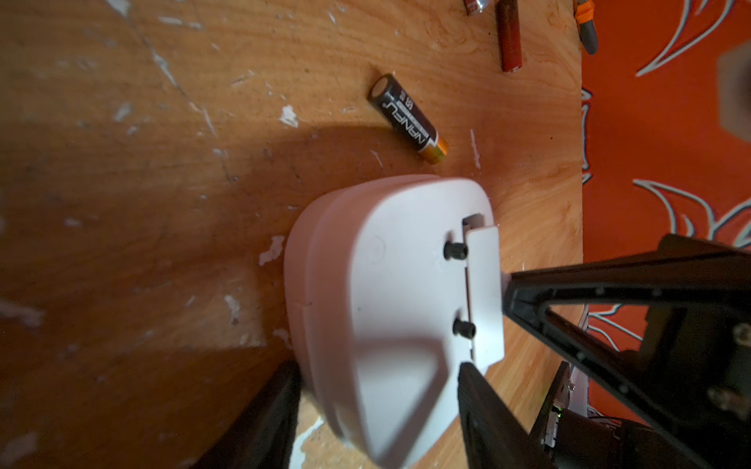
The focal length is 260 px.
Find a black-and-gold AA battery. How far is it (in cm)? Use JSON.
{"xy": [389, 98], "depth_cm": 11.2}
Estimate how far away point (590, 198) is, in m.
0.502
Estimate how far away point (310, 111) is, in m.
0.099
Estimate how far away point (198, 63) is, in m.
0.074
